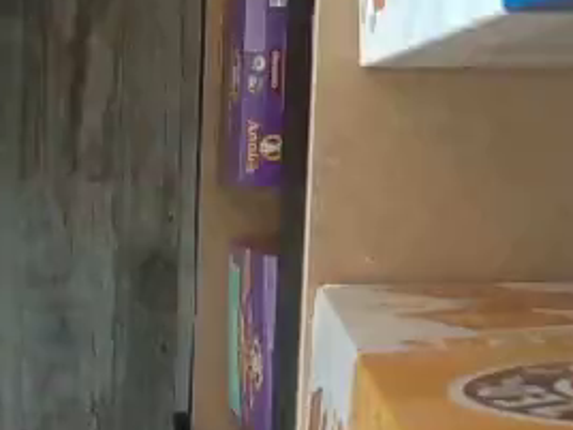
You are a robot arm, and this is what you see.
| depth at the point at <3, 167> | 102.9 centimeters |
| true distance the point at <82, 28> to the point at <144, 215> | 15.5 centimeters |
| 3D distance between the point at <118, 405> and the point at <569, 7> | 89.1 centimeters |
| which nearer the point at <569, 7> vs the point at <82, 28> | The point at <569, 7> |
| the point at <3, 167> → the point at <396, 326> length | 82.3 centimeters |
